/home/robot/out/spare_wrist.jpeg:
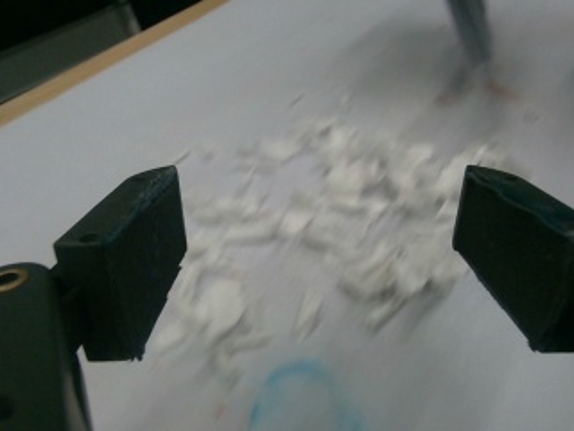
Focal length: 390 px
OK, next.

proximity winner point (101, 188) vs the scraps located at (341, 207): The scraps located at (341, 207)
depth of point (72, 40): 152 cm
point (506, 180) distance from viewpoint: 10 cm
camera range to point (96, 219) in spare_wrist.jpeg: 8 cm
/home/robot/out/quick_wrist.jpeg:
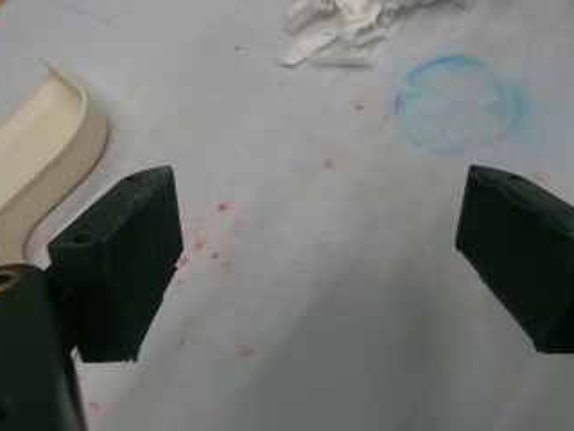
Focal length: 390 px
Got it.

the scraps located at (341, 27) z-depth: 18 cm
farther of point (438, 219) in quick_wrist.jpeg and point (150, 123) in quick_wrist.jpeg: Point (150, 123) in quick_wrist.jpeg
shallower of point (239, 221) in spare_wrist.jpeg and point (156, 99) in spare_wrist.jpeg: Point (239, 221) in spare_wrist.jpeg
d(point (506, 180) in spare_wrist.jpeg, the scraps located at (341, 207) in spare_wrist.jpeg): 14 cm
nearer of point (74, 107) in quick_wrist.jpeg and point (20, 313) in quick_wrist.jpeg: Point (20, 313) in quick_wrist.jpeg
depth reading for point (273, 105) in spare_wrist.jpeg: 33 cm
